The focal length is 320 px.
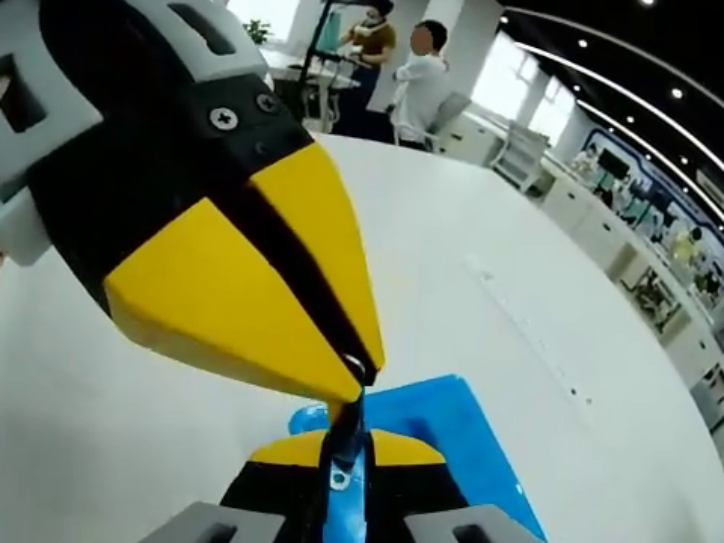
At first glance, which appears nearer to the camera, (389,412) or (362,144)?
(389,412)

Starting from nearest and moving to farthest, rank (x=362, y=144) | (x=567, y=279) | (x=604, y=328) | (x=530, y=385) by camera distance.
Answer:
(x=530, y=385)
(x=604, y=328)
(x=567, y=279)
(x=362, y=144)

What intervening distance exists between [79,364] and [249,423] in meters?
0.14

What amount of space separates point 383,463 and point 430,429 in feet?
0.52

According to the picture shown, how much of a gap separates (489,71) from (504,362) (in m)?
4.76

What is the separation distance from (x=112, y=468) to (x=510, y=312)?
435 mm

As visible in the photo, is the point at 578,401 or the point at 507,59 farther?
the point at 507,59

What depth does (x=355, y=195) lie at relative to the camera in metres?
0.47

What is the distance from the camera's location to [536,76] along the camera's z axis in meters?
3.87

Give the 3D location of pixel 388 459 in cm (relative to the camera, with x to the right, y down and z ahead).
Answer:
(0.8, 5.3, 7.9)

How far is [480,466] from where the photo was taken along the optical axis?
17.2cm

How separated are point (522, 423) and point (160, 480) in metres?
0.30

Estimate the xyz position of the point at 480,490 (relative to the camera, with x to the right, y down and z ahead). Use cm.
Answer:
(8.2, 14.6, 16.6)

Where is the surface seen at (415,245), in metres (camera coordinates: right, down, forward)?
(0.072, -0.035, 0.421)

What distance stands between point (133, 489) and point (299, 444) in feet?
0.45

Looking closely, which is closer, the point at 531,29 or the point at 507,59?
the point at 531,29

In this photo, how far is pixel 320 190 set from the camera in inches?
2.37

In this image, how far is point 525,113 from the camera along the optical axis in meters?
4.28

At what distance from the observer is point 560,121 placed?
439.7 centimetres

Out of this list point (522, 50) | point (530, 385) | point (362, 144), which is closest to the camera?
point (530, 385)

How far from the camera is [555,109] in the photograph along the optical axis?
4252mm

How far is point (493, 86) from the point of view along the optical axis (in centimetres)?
383.3

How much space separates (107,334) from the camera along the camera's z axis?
180mm
